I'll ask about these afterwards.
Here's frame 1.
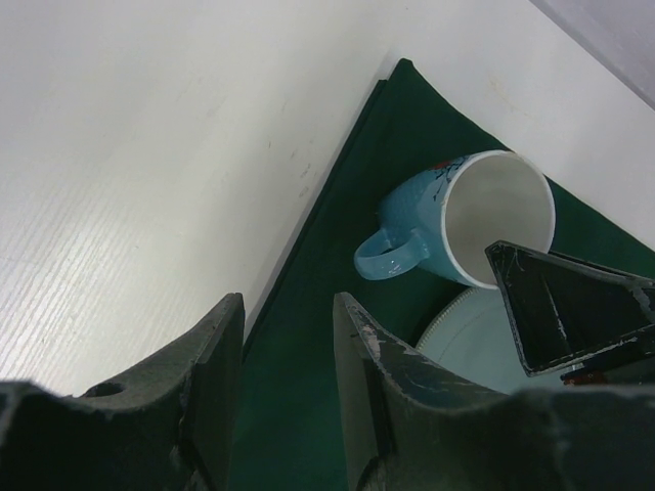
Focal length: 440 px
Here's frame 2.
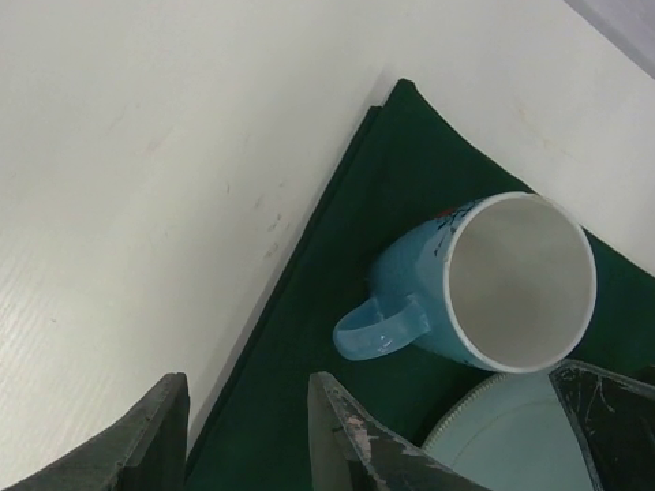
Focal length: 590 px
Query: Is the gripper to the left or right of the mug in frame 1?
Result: left
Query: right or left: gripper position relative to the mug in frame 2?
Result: left
